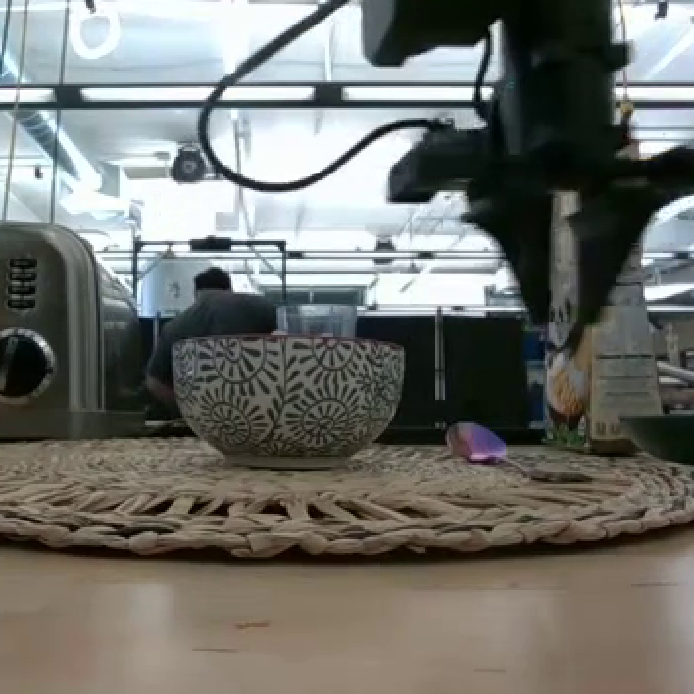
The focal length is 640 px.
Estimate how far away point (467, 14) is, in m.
0.325
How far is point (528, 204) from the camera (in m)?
0.318
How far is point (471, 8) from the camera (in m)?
0.323
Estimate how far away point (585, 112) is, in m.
0.321
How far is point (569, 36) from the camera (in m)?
0.322
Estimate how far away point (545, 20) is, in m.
0.326
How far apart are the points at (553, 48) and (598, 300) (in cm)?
13.1
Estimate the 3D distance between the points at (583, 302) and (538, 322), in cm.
3.4
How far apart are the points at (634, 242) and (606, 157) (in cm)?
4.7
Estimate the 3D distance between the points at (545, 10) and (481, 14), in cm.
3.3
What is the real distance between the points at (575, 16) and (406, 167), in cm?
11.6
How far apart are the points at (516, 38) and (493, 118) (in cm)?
4.4
